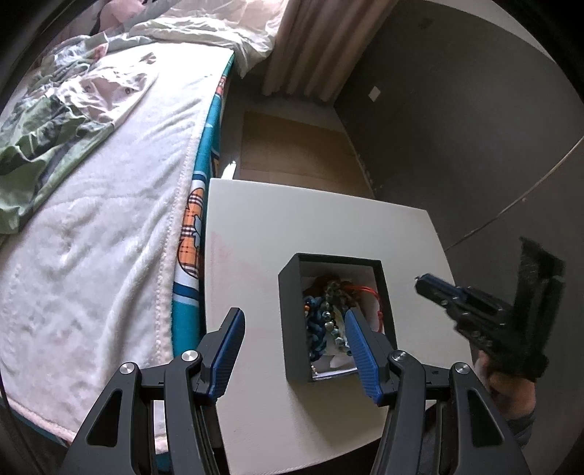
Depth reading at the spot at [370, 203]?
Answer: Roughly 0.369 m from the viewpoint.
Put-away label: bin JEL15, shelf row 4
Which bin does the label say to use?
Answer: The label says to use bin JEL15.
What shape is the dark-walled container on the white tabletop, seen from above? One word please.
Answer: Rectangular
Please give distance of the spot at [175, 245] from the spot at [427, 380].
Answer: It comes to 0.247 m.
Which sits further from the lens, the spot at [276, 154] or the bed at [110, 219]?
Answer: The more distant is the spot at [276, 154].
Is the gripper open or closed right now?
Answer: It's open
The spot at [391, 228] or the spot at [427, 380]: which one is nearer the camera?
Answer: The spot at [427, 380] is the nearer one.
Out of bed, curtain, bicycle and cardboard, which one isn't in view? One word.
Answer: Bicycle
